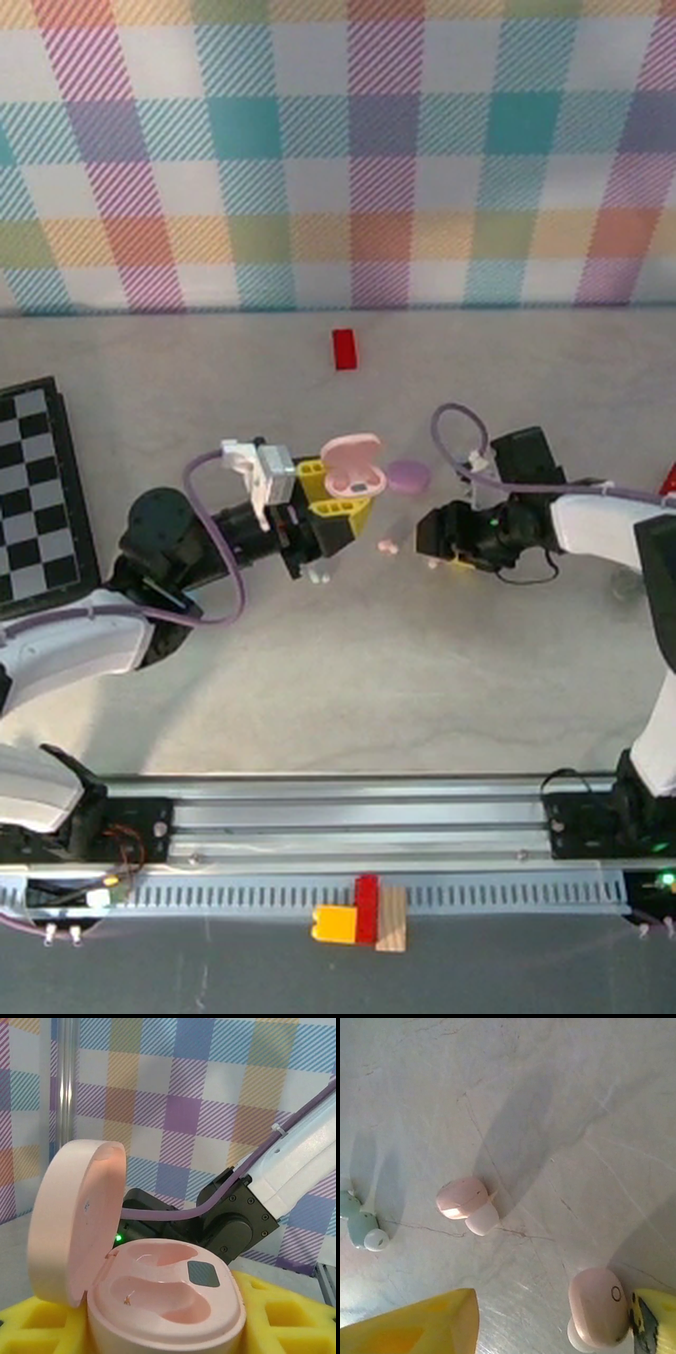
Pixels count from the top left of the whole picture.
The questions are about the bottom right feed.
which way to nudge the arm for the pink earbud at pixel (597, 1307), left or right
=> right
